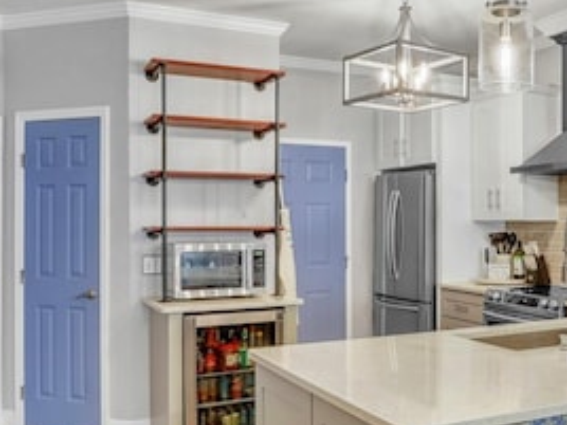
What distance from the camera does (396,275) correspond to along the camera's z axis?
5.72 metres

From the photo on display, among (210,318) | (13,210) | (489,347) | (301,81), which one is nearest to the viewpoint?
(489,347)

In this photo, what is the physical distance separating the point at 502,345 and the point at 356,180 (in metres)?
3.48

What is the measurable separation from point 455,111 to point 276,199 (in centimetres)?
157

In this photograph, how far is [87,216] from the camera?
4818 mm

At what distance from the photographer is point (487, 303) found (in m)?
4.53

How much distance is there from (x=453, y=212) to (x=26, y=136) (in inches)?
116

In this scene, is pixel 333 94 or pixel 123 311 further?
pixel 333 94

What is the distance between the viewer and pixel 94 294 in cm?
477

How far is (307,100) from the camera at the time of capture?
6.07 meters

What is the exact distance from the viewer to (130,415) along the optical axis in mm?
4708

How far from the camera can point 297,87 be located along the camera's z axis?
6.05 m

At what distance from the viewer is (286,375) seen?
224cm

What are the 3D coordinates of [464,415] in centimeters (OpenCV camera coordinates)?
(43, 48, 167)

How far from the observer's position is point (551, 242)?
5021mm

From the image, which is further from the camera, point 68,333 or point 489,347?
point 68,333

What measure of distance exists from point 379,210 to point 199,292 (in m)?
2.03

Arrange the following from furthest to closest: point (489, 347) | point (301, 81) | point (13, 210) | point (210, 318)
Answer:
point (301, 81) > point (13, 210) > point (210, 318) > point (489, 347)

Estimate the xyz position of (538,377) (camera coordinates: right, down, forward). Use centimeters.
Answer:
(74, 48, 203)

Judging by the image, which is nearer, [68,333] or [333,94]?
[68,333]

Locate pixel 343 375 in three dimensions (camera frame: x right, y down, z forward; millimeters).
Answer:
(181, 483, 2140)

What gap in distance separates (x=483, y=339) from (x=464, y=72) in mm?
1099

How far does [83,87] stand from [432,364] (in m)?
3.33
